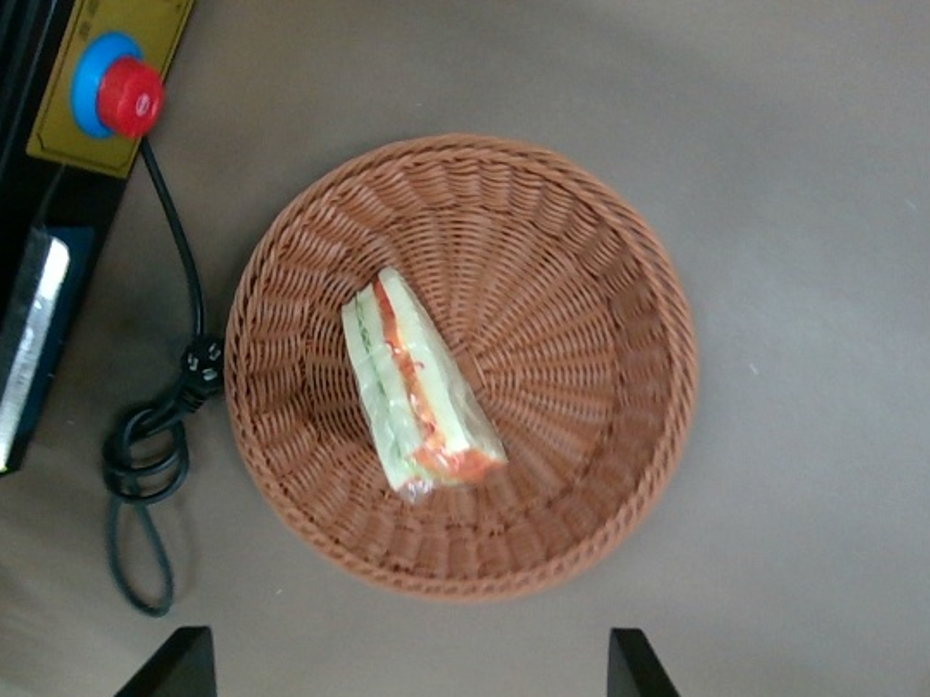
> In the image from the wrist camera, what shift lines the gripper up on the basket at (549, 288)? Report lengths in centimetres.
I'd say 6.8 cm right and 9.3 cm up.
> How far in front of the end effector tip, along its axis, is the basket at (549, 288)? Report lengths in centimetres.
About 29.4 cm along the axis.
